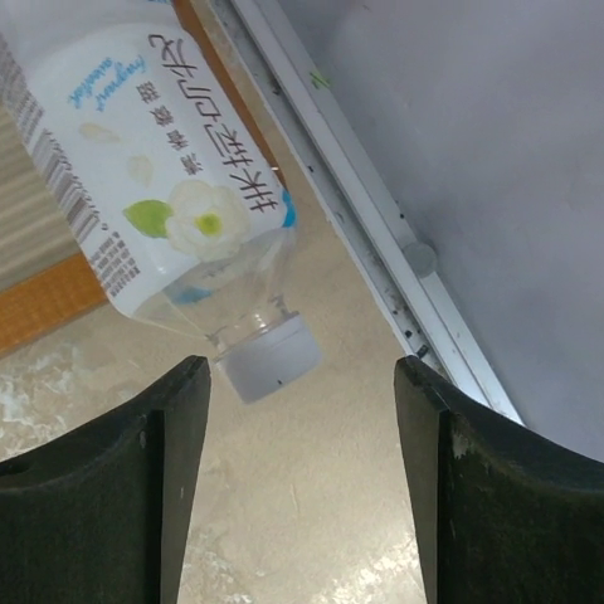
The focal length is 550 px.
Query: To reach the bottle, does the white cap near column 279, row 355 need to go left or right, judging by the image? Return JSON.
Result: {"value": "left"}
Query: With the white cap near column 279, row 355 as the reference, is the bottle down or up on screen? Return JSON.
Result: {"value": "up"}
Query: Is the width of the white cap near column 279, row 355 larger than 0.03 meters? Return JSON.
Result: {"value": false}
